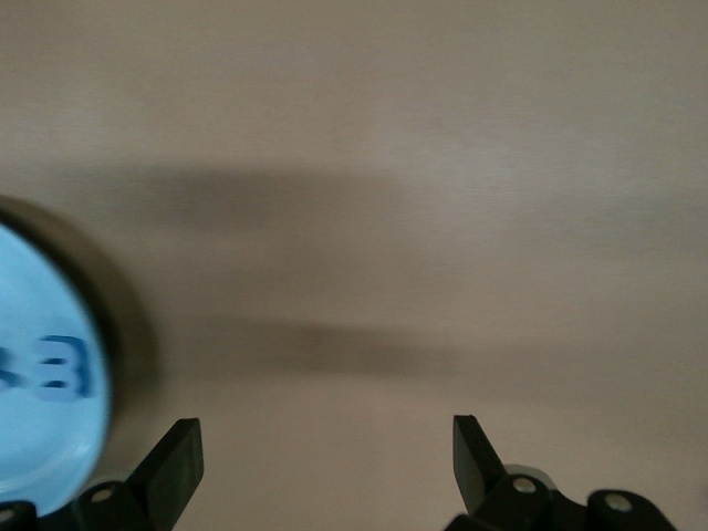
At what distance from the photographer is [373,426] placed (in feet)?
0.814

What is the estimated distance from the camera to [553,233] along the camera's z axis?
0.225 m

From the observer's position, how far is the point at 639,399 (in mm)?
242

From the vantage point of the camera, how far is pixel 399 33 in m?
0.207

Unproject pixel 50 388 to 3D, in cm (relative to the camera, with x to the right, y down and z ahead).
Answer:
(-17.4, 6.9, 24.1)

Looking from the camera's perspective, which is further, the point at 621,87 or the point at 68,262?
the point at 68,262

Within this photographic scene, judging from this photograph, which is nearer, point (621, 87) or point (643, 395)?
point (621, 87)

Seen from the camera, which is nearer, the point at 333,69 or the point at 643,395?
the point at 333,69

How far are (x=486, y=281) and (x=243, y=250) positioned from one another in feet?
0.430

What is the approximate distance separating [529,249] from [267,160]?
5.72 inches

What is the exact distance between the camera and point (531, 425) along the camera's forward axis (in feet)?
0.808

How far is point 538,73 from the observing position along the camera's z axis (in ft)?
0.687

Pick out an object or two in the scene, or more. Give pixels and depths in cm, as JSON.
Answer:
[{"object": "blue plate", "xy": [34, 443], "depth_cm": 24.8}]

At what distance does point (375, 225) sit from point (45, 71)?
0.184 metres

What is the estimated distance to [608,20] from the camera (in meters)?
0.204

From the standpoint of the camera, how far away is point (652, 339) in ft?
0.772

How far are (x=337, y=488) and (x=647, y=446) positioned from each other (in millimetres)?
184

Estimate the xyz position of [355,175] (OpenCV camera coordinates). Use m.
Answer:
(0.000, -0.047, 0.221)
